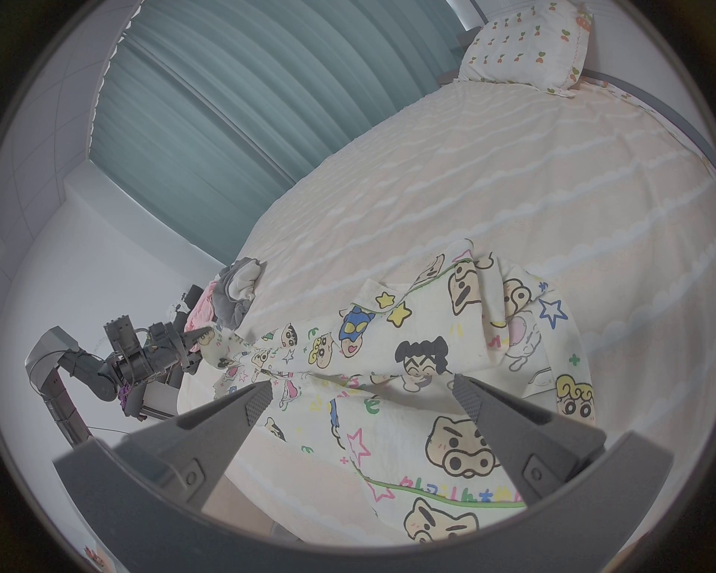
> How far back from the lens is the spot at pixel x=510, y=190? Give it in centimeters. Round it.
19 cm.
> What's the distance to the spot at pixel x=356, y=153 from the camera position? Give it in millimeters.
713 mm.
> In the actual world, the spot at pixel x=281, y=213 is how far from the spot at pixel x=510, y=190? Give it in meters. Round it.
1.02 m.
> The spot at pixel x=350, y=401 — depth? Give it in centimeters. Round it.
14 cm.
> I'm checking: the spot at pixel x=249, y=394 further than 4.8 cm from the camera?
Yes.
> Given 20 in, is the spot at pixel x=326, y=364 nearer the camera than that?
Yes.
